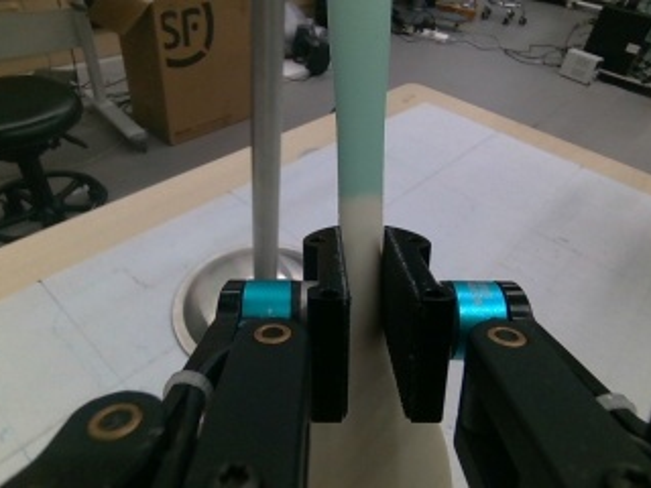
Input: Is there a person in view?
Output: No, nobody is visible.
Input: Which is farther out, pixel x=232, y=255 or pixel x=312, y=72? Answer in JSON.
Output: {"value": "pixel x=312, y=72"}
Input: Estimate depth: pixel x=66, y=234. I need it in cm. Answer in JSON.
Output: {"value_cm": 41}
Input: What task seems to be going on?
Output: The gripper seems to be grasping an upright utensil-like object over a table.
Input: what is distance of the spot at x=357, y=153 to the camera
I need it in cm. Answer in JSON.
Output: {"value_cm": 10}
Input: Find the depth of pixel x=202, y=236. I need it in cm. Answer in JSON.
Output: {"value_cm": 43}
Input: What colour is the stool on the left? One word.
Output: Black
